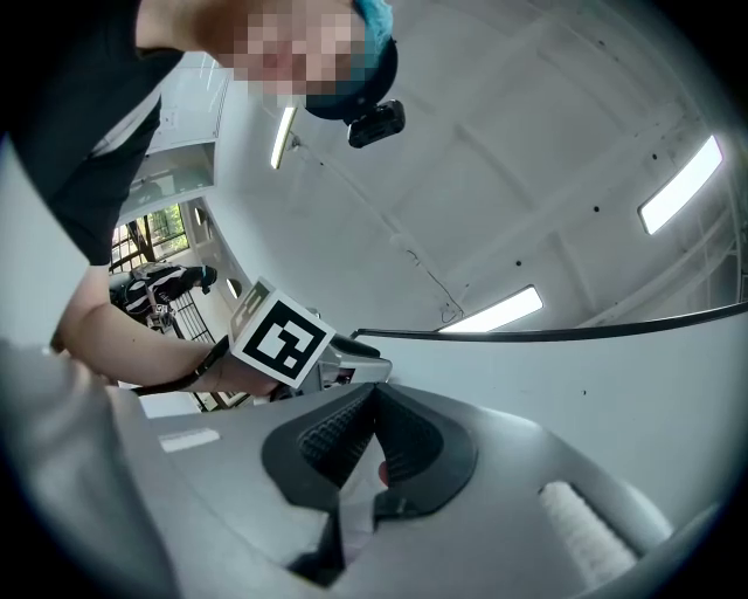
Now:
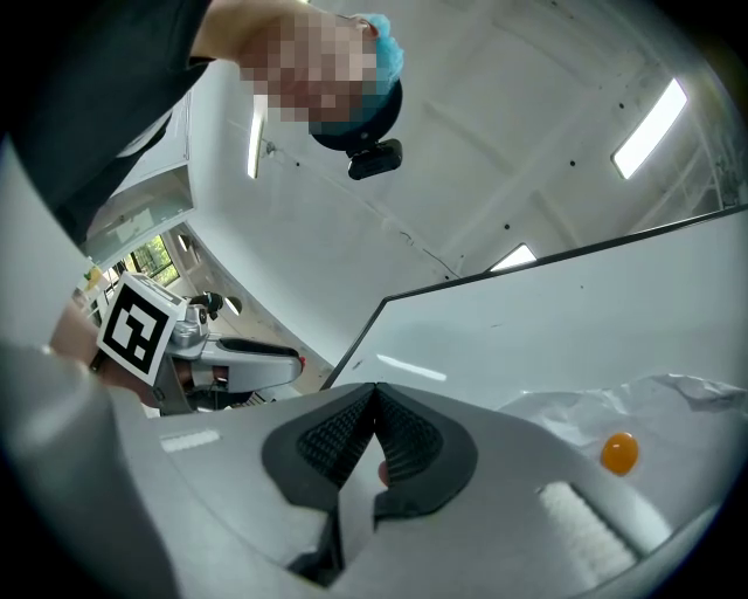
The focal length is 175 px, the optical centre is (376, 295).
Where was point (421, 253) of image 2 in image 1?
[425, 276]
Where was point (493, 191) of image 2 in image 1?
[510, 225]
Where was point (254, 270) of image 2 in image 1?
[258, 259]
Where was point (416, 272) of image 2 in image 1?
[418, 292]
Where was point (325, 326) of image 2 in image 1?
hidden
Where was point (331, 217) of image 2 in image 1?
[344, 221]
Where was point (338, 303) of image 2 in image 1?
[335, 308]
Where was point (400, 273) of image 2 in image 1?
[402, 290]
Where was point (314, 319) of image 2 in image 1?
hidden
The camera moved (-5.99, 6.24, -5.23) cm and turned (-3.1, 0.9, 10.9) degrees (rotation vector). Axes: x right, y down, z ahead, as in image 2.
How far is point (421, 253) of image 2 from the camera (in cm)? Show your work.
Same point in image 1: (425, 276)
Lens distortion: small
Corrected for the turn = (425, 276) rotated by (3.1, -0.9, -10.9) degrees = (417, 258)
Shift in y = 258 - 253 = 5 px, too small to triangulate
Depth by eye: about 174.1 cm
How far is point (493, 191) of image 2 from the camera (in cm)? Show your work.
Same point in image 1: (510, 225)
Lens distortion: too large to triangulate
Depth by eye: about 162.8 cm
